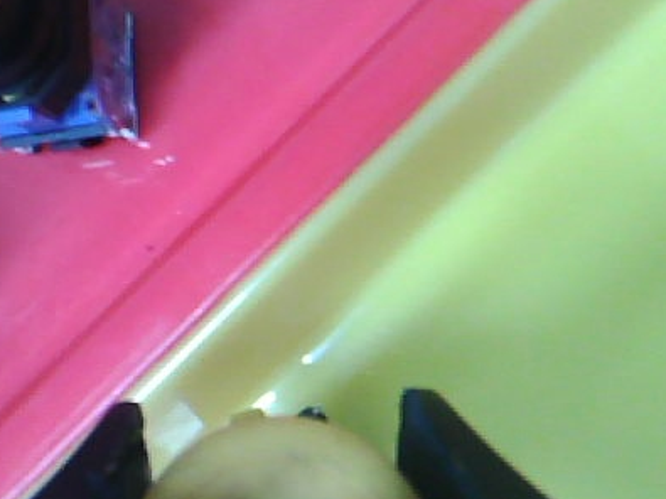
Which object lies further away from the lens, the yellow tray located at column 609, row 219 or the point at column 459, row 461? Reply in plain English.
Between the yellow tray located at column 609, row 219 and the point at column 459, row 461, the more distant from the lens is the yellow tray located at column 609, row 219.
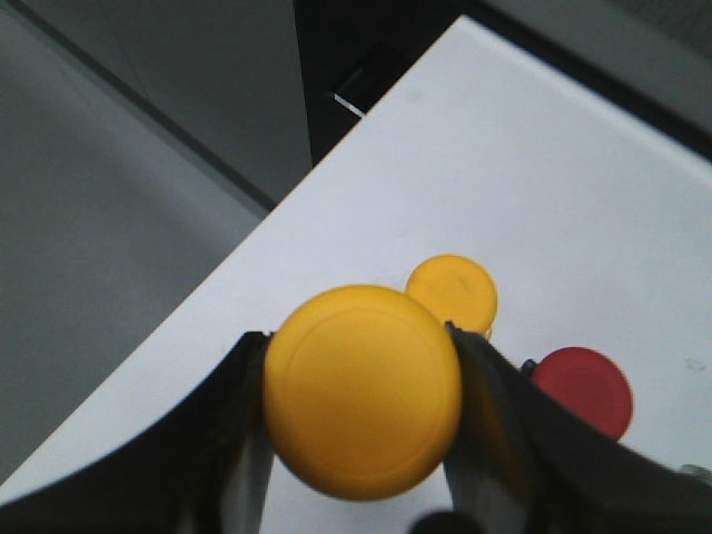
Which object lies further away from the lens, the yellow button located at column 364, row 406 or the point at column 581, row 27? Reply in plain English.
Between the yellow button located at column 364, row 406 and the point at column 581, row 27, the more distant from the lens is the point at column 581, row 27.
